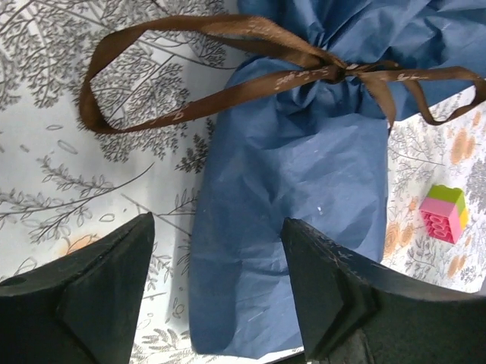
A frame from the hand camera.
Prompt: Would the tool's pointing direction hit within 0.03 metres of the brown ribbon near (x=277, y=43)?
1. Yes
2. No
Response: 2

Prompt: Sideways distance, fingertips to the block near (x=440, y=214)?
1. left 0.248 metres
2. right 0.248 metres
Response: 2

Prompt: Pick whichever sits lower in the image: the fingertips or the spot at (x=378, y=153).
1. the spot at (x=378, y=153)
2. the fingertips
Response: 2

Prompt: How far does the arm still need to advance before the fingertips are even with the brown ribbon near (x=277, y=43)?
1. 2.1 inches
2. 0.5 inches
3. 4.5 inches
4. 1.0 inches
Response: 1

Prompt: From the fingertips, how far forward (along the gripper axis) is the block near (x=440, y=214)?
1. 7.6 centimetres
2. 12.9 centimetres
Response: 2

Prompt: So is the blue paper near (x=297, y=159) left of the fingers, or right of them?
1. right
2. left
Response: 1

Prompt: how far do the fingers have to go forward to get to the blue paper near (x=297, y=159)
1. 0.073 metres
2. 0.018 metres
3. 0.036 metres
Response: 2

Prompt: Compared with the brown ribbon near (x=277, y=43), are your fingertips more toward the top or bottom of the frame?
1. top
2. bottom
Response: 2

